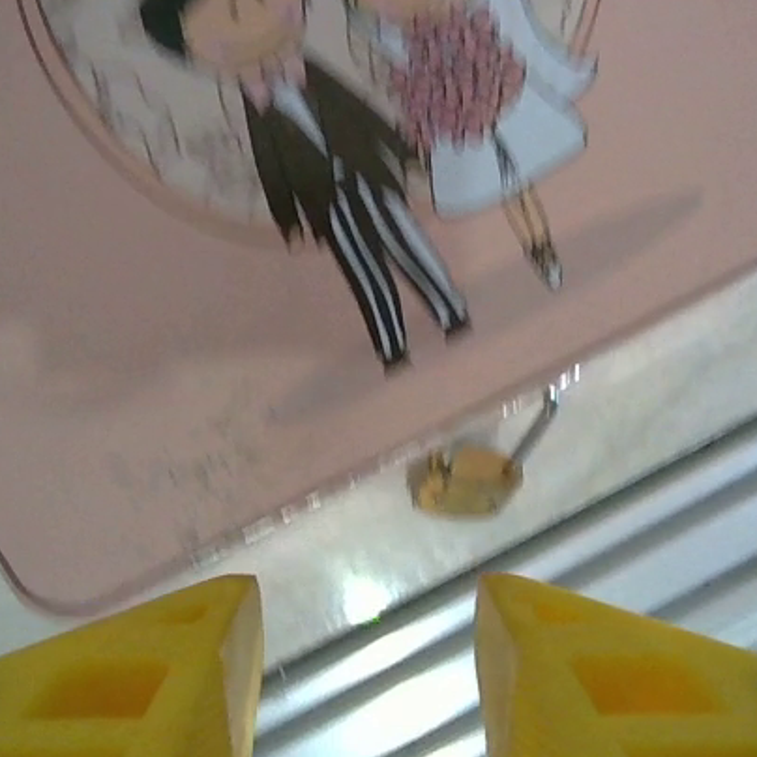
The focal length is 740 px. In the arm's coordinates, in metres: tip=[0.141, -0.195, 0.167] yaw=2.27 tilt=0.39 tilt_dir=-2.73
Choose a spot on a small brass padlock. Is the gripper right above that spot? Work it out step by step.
Small brass padlock: pixel (461, 480)
Spot straight below the gripper: (330, 473)
Offset right in the image ≈ 0.047 m
Offset up in the image ≈ -0.023 m
Image right, in the arm's axes = (cos(yaw), sin(yaw)) = (cos(2.27), sin(2.27)) = (-0.644, 0.765)
Image up, in the arm's axes = (-sin(yaw), cos(yaw)) = (-0.765, -0.644)
Move = offset right × image right + offset up × image up = 0.047 × (-0.644, 0.765) + (-0.023) × (-0.765, -0.644) = (-0.013, 0.051) m
New position = tip + move = (0.141, -0.195) + (-0.013, 0.051) = (0.128, -0.144) m
Length of the move = √((-0.013)² + 0.051²) = 0.053 m
Lined up (within 0.02 m)? 0.053 ≥ 0.02, so no
